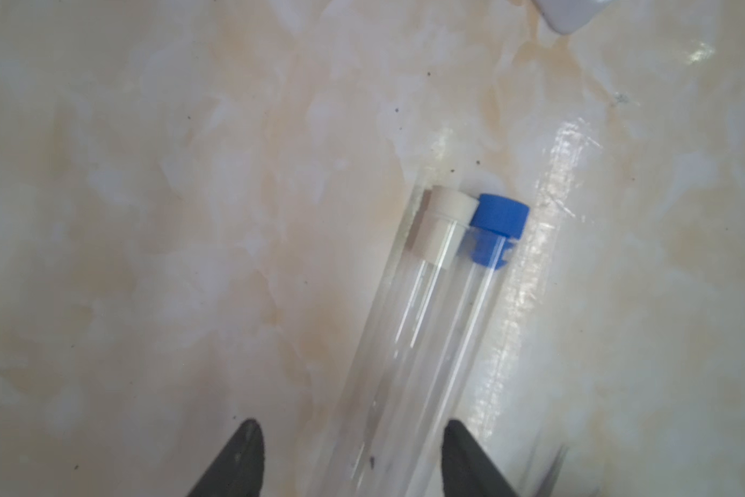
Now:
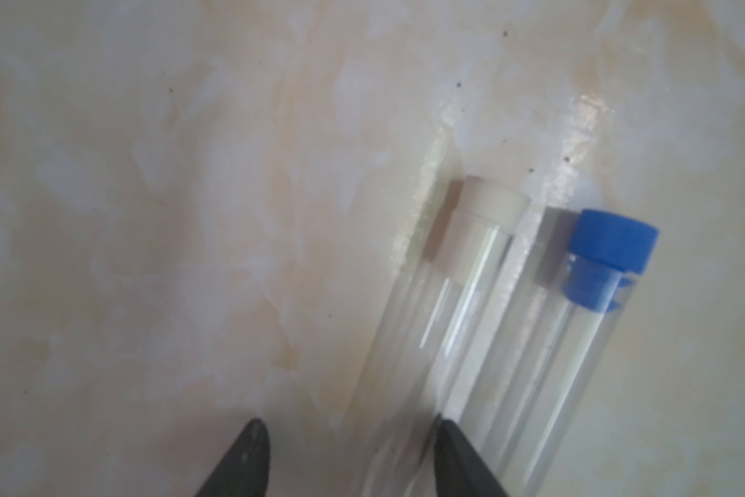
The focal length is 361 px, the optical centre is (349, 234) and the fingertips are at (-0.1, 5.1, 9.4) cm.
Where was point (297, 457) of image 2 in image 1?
[281, 395]
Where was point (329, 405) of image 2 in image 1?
[306, 353]
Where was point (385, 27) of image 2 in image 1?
[343, 71]
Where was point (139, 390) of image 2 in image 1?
[160, 345]
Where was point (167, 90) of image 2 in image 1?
[186, 117]
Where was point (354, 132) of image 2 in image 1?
[322, 145]
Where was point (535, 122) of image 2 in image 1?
[453, 136]
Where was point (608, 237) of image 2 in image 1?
[496, 213]
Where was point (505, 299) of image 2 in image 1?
[447, 269]
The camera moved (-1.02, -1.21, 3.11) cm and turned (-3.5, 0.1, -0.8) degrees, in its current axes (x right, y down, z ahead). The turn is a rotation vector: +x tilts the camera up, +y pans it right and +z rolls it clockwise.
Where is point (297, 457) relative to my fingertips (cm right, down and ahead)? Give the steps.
Same point in image 1: (281, 395)
Lens distortion: small
Corrected for the turn = (281, 395) rotated by (3.5, -0.1, 0.8) degrees = (280, 368)
Disparity in y = 368 − 457 = -89 px
Pixels from centre = 368 − 234 = 134 px
Depth = (focal length × move down − pixels from centre × move ahead) / disparity = (361 × (-1.21) − 134 × 3.11) / (-89) = (-436.81 − 416.74) / (-89) = -853.55 / (-89) = 9.6 cm
Right of the camera ≈ -1.4 cm
Down from the camera ≈ 5.5 cm
From the fingertips = (right, down, depth) − fingertips = (-1.4, 5.5, 9.6) − (-0.1, 5.1, 9.4) = (-1.3, 0.4, 0.2) cm
Between the fingers? yes
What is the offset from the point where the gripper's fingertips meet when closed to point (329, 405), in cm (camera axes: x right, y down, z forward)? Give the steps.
Same point in image 1: (306, 353)
Lens distortion: small
Corrected for the turn = (306, 353) rotated by (3.5, -0.1, 0.8) degrees = (305, 328)
Disparity in y = 328 − 405 = -77 px
Pixels from centre = 328 − 234 = 94 px
Depth = (focal length × move down − pixels from centre × move ahead) / disparity = (361 × (-1.21) − 94 × 3.11) / (-77) = (-436.81 − 292.34) / (-77) = -729.15 / (-77) = 9.5 cm
Right of the camera ≈ -0.5 cm
Down from the camera ≈ 4.2 cm
From the fingertips = (right, down, depth) − fingertips = (-0.5, 4.2, 9.5) − (-0.1, 5.1, 9.4) = (-0.4, -0.9, 0.1) cm
Between the fingers? yes
